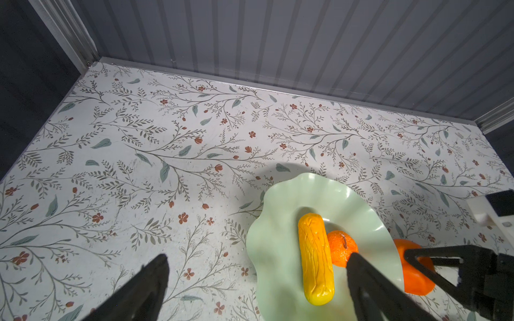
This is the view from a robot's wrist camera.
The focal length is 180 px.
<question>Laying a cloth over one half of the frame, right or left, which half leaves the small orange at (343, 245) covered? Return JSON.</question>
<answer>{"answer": "right"}</answer>
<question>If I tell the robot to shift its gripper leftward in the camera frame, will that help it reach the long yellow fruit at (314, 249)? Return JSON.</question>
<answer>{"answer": "no"}</answer>
